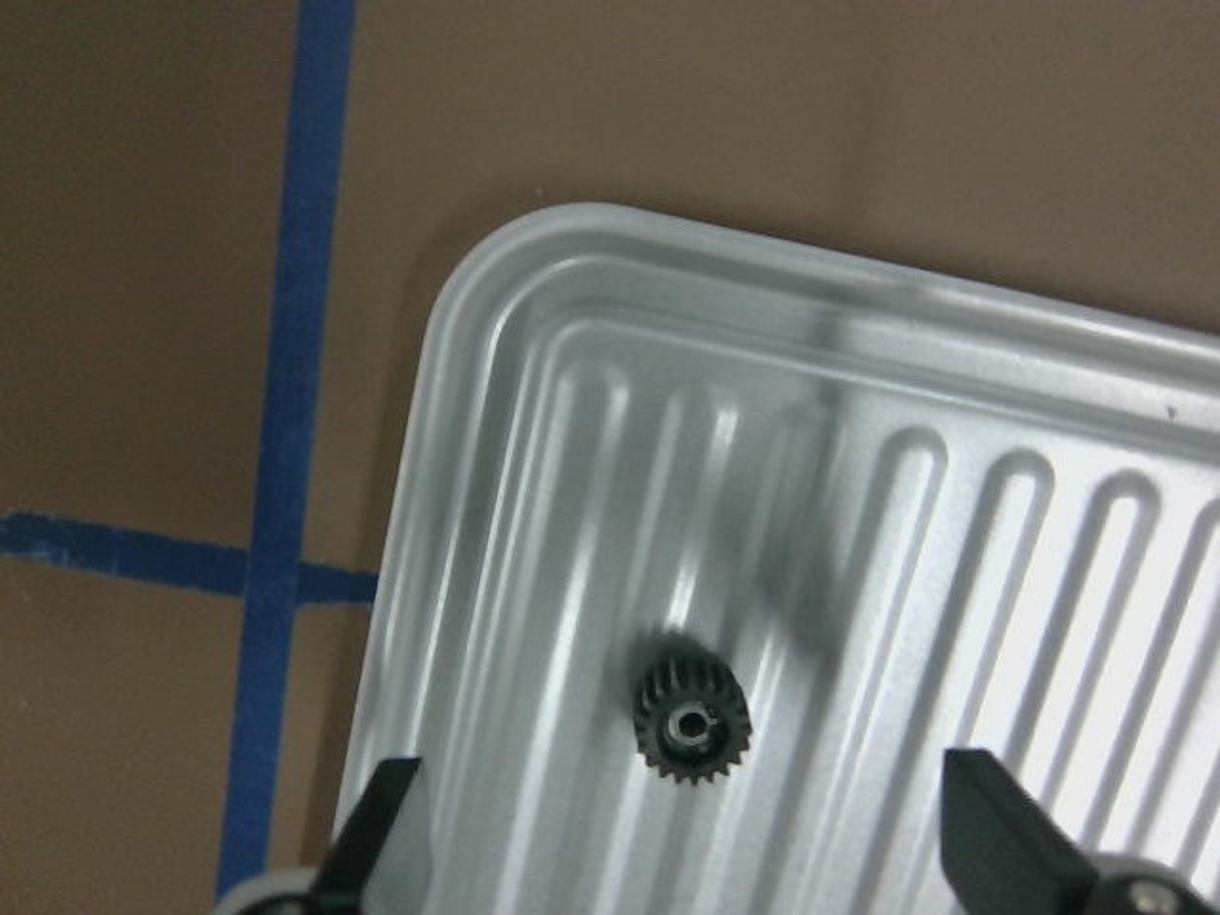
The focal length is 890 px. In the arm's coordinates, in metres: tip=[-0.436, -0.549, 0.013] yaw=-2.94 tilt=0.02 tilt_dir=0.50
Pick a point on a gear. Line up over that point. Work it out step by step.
Gear: pixel (692, 715)
Going straight down, the gripper lands at: (678, 768)
Offset right in the image ≈ 0.004 m
Offset up in the image ≈ 0.008 m
Image right, in the arm's axes = (cos(yaw), sin(yaw)) = (cos(-2.94), sin(-2.94)) = (-0.980, -0.200)
Image up, in the arm's axes = (-sin(yaw), cos(yaw)) = (0.200, -0.980)
Move = offset right × image right + offset up × image up = 0.004 × (-0.980, -0.200) + 0.008 × (0.200, -0.980) = (-0.002, -0.009) m
Goal = tip + move = (-0.436, -0.549) + (-0.002, -0.009) = (-0.438, -0.558) m
Distance to move = √((-0.002)² + (-0.009)²) = 0.009 m
Lined up before the move (within 0.02 m)? 0.009 < 0.02, so yes
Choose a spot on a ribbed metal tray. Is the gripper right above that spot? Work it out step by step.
Ribbed metal tray: pixel (917, 494)
Going straight down, the gripper lands at: (678, 768)
Offset right in the image ≈ 0.046 m
Offset up in the image ≈ 0.049 m
Image right, in the arm's axes = (cos(yaw), sin(yaw)) = (cos(-2.94), sin(-2.94)) = (-0.980, -0.200)
Image up, in the arm's axes = (-sin(yaw), cos(yaw)) = (0.200, -0.980)
Move = offset right × image right + offset up × image up = 0.046 × (-0.980, -0.200) + 0.049 × (0.200, -0.980) = (-0.035, -0.057) m
Goal = tip + move = (-0.436, -0.549) + (-0.035, -0.057) = (-0.471, -0.606) m
Distance to move = √((-0.035)² + (-0.057)²) = 0.067 m
Lined up (within 0.02 m)? 0.067 ≥ 0.02, so no
